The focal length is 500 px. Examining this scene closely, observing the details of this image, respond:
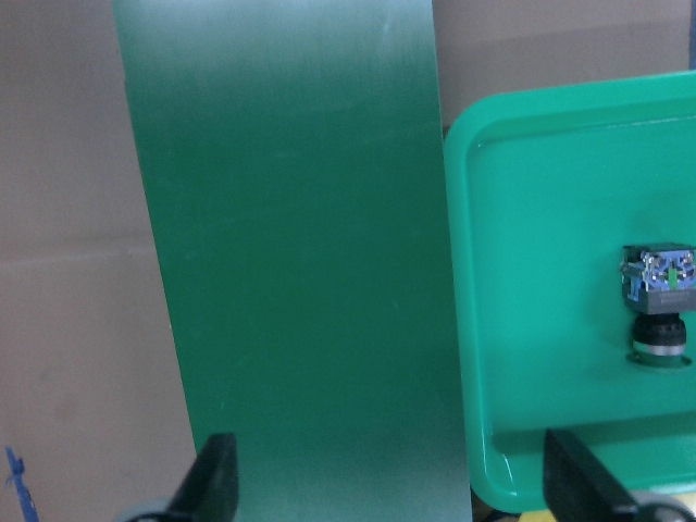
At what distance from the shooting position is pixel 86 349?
331 mm

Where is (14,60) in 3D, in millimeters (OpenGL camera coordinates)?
(-202, 117, -297)

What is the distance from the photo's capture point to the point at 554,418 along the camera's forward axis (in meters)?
0.344

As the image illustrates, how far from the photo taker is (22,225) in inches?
12.38

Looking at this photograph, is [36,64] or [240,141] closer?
[240,141]

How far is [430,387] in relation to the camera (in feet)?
0.851

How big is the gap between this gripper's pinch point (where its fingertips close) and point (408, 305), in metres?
0.100

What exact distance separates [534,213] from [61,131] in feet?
0.972

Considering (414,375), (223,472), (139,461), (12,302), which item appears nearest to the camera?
(223,472)

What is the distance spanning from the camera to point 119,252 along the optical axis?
31.9cm

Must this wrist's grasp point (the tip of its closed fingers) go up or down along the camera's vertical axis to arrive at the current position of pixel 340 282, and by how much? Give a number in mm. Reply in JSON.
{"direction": "up", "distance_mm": 48}

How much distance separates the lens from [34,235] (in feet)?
1.036

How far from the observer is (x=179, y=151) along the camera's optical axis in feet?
0.773

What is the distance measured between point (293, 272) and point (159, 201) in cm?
7.2

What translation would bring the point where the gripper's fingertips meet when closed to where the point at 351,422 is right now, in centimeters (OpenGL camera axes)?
(-1.2, -2.6, -10.3)

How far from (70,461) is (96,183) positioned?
0.194 metres

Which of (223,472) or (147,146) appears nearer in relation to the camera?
(223,472)

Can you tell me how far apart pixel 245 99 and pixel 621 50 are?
9.07 inches

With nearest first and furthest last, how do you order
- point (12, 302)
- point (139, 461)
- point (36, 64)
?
point (36, 64) → point (12, 302) → point (139, 461)

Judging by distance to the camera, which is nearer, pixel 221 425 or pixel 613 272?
pixel 221 425

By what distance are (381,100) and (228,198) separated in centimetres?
8.6

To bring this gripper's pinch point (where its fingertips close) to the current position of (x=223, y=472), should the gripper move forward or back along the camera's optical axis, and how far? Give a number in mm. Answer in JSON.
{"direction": "back", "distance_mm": 31}

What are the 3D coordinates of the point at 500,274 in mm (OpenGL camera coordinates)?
(95, -11, -325)

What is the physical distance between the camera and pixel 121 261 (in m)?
0.320

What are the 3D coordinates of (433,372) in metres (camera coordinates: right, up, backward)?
(0.040, -0.059, -0.258)

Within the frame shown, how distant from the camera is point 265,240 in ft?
0.804
